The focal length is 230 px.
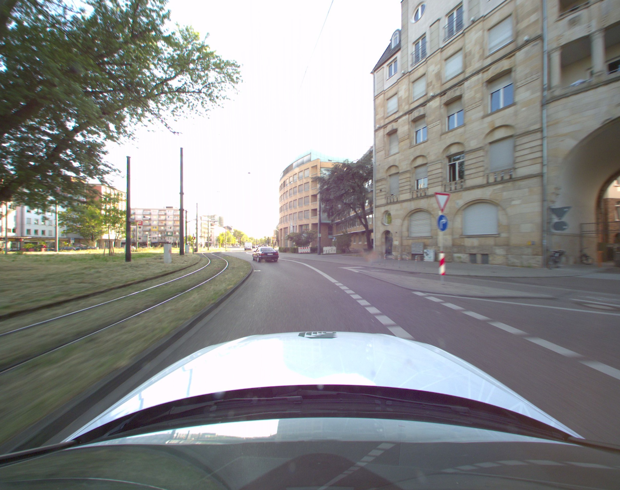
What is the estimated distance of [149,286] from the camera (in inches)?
332

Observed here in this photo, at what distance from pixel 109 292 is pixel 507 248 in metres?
20.5

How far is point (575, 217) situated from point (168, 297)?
24.8 metres

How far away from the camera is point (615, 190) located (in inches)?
1054

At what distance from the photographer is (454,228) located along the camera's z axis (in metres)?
18.0

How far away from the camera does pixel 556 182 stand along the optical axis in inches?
529

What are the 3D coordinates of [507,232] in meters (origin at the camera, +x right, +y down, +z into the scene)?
(12.61, -0.69, 15.16)

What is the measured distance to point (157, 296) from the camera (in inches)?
260

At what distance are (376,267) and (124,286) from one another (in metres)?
12.9

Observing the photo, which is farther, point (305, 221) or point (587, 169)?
point (305, 221)

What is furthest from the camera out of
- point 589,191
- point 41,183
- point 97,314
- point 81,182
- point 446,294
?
point 589,191

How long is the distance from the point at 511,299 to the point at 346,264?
12229mm

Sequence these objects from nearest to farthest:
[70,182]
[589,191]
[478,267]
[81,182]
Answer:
1. [70,182]
2. [81,182]
3. [478,267]
4. [589,191]

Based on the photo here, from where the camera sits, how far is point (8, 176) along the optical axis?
1086 cm

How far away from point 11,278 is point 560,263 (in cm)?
2515

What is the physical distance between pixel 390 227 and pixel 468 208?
6968 mm

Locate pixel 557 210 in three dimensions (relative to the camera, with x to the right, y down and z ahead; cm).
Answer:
(1380, -185, 1318)

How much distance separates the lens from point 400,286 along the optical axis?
26.0 ft

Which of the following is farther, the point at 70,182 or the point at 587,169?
the point at 587,169

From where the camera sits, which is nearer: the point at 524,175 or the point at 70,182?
the point at 70,182

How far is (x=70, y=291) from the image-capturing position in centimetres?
658

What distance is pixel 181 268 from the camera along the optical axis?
14.0m

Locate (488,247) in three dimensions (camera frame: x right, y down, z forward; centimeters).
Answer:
(1199, 28, 1602)
